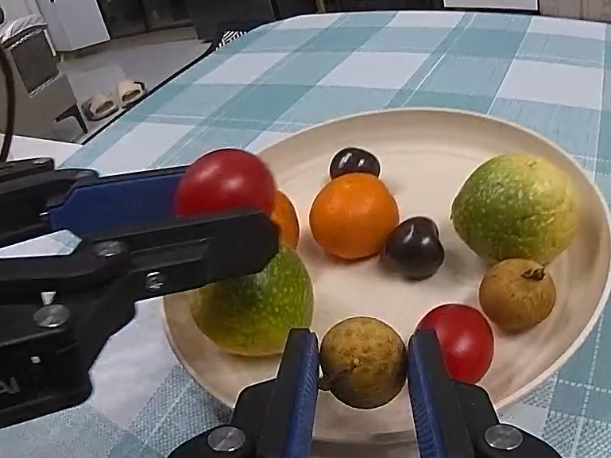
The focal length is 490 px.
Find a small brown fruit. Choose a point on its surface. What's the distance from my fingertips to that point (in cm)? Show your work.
Where the fingertips would meet: pixel (364, 360), depth ≈ 12.9 cm
Small brown fruit: pixel (361, 360), depth ≈ 12.0 cm
Forward = object depth - fingertip depth = 12.0 - 12.9 = -0.9 cm
Right of the fingertips ≈ -0.1 cm
Down from the fingertips ≈ -0.3 cm
Straight-line distance = √(forward² + right² + down²) = √((-0.9)² + (-0.1)² + (-0.3)²) = 1.0 cm
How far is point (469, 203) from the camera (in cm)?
20.2
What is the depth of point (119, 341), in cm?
22.9
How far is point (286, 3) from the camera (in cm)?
200.2
